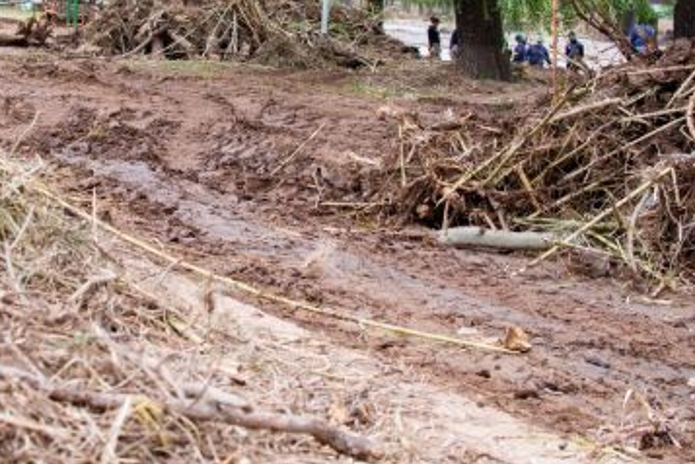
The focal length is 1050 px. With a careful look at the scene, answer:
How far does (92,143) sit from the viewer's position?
10.1 metres

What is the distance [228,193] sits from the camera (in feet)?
28.3

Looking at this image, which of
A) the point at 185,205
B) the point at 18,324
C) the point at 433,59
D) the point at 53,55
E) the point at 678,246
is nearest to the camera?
the point at 18,324

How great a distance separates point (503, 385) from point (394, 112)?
5.46 metres

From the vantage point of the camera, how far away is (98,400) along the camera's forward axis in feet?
9.27

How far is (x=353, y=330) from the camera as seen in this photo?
514 cm

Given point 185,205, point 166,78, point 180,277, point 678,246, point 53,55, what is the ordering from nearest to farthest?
point 180,277, point 678,246, point 185,205, point 166,78, point 53,55

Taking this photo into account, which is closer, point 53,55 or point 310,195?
point 310,195

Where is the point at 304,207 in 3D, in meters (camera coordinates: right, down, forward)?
(-0.34, -0.19, 8.19)

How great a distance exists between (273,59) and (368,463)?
1403 centimetres

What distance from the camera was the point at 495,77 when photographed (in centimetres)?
1546

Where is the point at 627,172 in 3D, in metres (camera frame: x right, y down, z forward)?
(1.92, -0.42, 7.49)

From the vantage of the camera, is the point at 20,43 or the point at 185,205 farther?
the point at 20,43

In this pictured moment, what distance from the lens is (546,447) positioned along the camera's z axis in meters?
3.92

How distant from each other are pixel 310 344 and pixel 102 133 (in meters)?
6.34

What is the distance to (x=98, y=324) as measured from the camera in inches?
131

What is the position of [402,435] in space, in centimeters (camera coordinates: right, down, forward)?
(17, 67, 362)

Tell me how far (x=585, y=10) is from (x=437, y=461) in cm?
559

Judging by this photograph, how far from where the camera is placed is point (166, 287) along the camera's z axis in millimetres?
4403

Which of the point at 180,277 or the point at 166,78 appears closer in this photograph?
the point at 180,277

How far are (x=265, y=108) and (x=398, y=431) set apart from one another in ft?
27.7

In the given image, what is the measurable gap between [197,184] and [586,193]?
320 cm

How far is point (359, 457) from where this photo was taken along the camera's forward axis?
3109 millimetres
